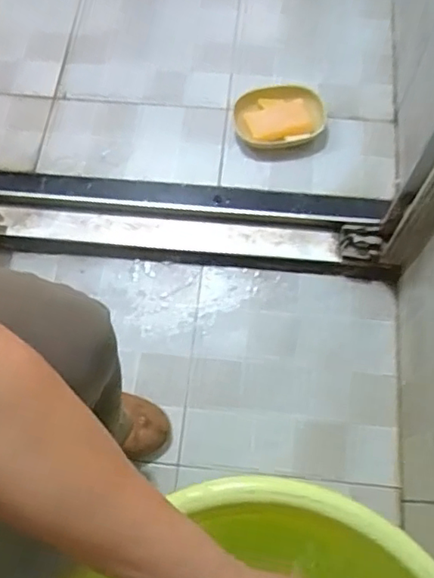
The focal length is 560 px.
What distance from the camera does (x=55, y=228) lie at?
0.852 meters

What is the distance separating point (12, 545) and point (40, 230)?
0.432 meters

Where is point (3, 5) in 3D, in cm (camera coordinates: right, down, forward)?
(-42.1, -55.9, 106.7)

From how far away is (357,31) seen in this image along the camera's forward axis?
974 mm

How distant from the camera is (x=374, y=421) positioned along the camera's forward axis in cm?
76.6

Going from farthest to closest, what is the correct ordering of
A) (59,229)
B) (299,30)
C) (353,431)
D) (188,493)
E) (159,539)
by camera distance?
1. (299,30)
2. (59,229)
3. (353,431)
4. (188,493)
5. (159,539)

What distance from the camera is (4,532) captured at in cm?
73.6

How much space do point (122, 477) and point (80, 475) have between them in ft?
0.089

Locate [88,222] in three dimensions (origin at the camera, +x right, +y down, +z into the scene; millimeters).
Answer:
(-196, -103, 850)

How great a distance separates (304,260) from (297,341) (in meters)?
0.120

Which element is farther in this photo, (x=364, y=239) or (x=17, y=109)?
(x=17, y=109)

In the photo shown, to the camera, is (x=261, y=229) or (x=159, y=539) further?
(x=261, y=229)

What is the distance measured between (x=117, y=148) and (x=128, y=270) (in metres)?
0.212

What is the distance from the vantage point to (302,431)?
783 mm

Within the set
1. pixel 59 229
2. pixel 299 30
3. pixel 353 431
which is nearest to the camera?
pixel 353 431

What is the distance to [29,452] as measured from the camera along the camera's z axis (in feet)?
1.067

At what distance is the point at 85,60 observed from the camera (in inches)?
37.26

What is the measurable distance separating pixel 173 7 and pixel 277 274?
636mm

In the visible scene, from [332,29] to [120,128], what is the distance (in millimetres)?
437

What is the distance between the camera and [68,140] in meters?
0.913

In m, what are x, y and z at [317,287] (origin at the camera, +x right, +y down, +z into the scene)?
(0.150, -0.003, 0.829)

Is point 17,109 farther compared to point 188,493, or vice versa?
point 17,109

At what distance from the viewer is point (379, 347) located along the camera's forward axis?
0.796m
